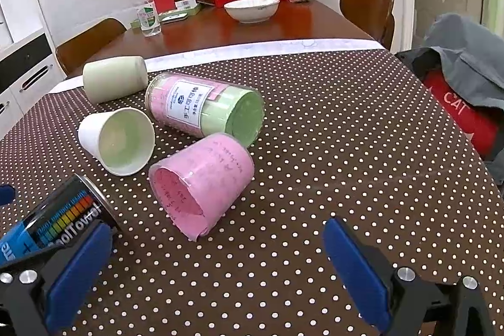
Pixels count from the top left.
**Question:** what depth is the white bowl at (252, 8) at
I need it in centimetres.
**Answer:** That's 66.4 centimetres.

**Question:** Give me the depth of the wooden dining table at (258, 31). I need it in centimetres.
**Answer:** I'd say 62.7 centimetres.

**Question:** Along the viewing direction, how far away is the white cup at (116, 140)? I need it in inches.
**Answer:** Somewhere near 11.2 inches.

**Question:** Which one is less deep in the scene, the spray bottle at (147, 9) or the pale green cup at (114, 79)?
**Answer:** The pale green cup is nearer.

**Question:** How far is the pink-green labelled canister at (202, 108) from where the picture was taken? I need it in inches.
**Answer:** 10.4 inches from the camera.

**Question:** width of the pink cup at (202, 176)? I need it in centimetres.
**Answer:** I'd estimate 6.0 centimetres.

